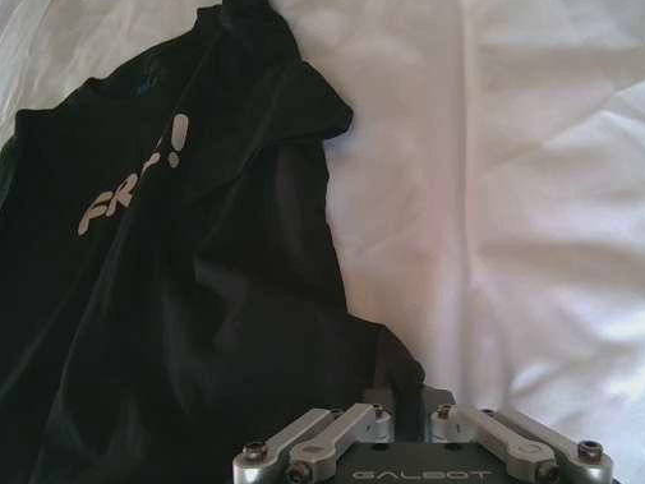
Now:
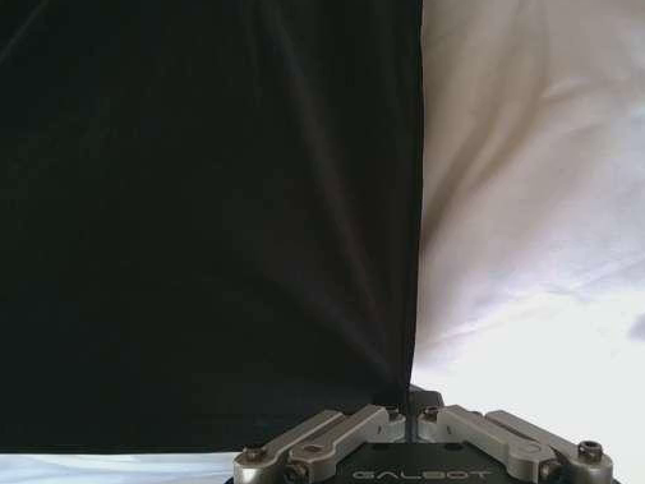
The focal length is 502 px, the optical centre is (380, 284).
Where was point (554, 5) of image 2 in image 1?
[496, 287]
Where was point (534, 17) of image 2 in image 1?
[480, 302]
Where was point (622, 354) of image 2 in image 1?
out of view
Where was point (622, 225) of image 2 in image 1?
out of view
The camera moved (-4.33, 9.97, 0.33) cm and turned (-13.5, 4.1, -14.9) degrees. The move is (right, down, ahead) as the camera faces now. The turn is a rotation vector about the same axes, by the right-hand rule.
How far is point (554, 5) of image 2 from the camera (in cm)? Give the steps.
In image 1: (496, 287)
Lens distortion: small
With the camera's turn undone = (496, 287) rotated by (13.5, -4.1, 14.9) degrees = (472, 194)
Disparity in y = 194 - 5 = 189 px
Pixels from centre = 194 - 284 = -90 px
Depth = (focal length × move down - pixels from centre × move ahead) / disparity = (502 × 9.97 - (-90) × 0.33) / 189 = (5004.94 - (-29.7)) / 189 = 5034.64 / 189 = 26.6 cm
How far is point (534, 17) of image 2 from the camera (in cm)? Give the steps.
In image 1: (480, 302)
Lens distortion: small
With the camera's turn undone = (480, 302) rotated by (13.5, -4.1, 14.9) degrees = (452, 205)
Disparity in y = 205 - 17 = 188 px
Pixels from centre = 205 - 284 = -79 px
Depth = (focal length × move down - pixels from centre × move ahead) / disparity = (502 × 9.97 - (-79) × 0.33) / 188 = (5004.94 - (-26.07)) / 188 = 5031.01 / 188 = 26.8 cm
